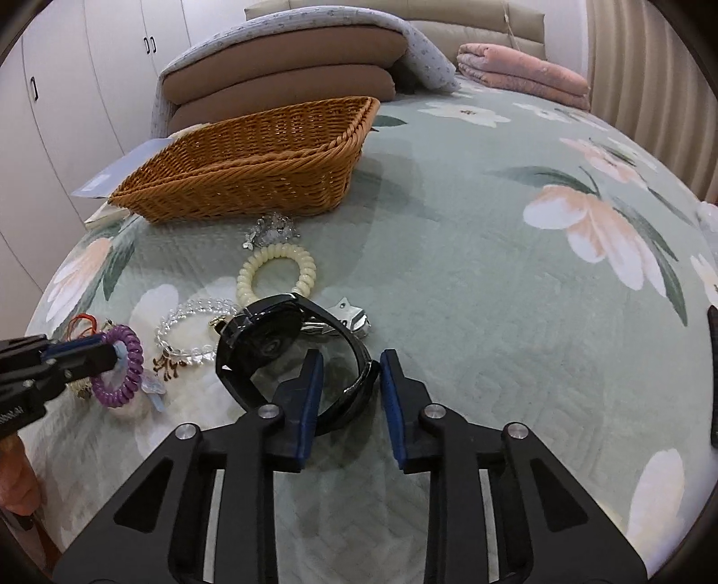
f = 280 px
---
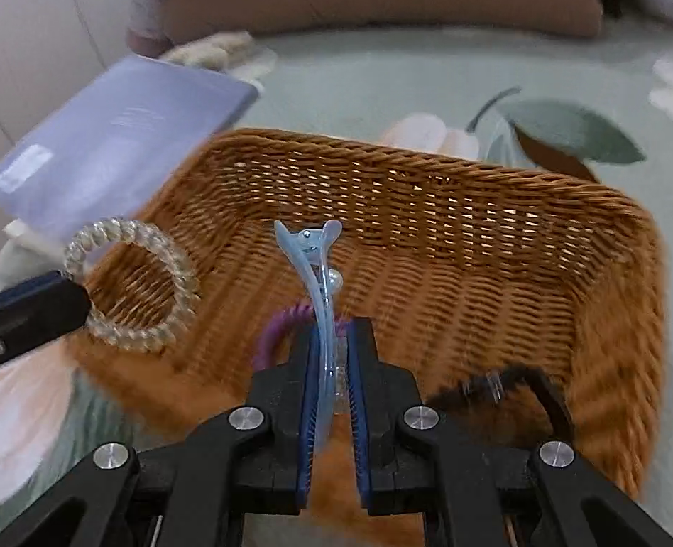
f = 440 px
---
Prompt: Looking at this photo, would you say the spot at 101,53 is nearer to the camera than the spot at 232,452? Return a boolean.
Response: false

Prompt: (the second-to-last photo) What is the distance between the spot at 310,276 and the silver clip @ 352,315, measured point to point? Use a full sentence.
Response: The vector from the spot at 310,276 to the silver clip @ 352,315 has a length of 4.4cm.

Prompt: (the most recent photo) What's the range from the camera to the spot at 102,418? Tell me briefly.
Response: The depth at the spot at 102,418 is 24.6cm.

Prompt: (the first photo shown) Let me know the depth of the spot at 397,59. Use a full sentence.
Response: From where the picture was taken, the spot at 397,59 is about 53.1cm away.

